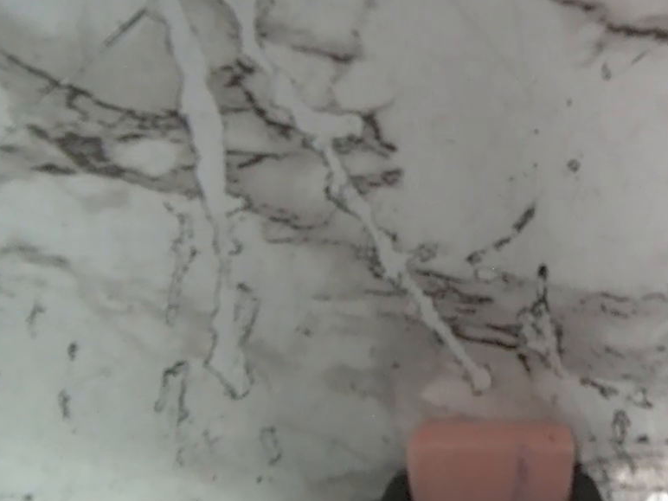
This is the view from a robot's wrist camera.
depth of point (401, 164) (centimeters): 7.5
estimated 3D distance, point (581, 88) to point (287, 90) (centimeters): 3.7
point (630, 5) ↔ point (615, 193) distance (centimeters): 2.2
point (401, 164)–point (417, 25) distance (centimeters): 1.7
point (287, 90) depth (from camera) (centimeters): 7.5
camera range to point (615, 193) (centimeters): 6.8
